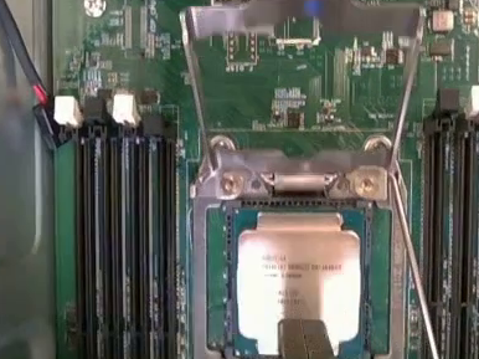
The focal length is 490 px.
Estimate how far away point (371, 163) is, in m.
0.173
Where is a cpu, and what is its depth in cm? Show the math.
Pixel: (294, 268)
Opposite edges: (236, 285), (361, 285)
Span in pixels = 361 - 236 = 125 px
True span ≈ 4.4 cm
Distance from the camera = focal length · true span / span in pixels = 490 · 4.4 / 125 = 17.2 cm
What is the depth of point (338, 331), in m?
0.171
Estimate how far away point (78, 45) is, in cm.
18.1
